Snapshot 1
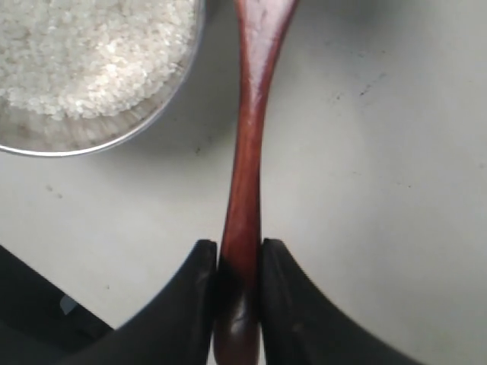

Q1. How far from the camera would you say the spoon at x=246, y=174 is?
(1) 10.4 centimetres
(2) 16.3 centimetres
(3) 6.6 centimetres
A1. 1

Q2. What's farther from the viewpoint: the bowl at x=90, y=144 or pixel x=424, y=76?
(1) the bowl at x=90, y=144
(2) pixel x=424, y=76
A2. 2

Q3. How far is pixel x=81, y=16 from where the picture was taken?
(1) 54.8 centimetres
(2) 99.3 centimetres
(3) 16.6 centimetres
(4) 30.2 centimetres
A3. 3

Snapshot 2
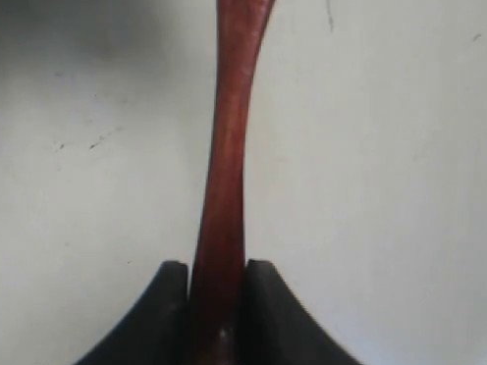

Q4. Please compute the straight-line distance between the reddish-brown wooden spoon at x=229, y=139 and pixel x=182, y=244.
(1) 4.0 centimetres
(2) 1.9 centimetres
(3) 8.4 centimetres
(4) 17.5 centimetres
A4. 4

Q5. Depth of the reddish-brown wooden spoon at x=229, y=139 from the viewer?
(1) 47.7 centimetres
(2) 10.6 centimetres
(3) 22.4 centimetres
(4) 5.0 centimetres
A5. 2

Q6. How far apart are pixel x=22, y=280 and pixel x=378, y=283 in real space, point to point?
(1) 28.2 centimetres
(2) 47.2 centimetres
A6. 1

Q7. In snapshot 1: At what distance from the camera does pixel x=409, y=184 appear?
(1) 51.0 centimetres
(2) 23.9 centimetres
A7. 2

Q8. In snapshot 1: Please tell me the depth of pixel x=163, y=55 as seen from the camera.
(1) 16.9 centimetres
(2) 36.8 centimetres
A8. 1

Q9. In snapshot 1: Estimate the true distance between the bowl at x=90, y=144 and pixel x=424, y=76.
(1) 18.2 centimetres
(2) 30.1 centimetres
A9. 1

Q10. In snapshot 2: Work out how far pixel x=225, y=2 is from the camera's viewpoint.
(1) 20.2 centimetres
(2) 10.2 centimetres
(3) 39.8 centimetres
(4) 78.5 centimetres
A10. 2

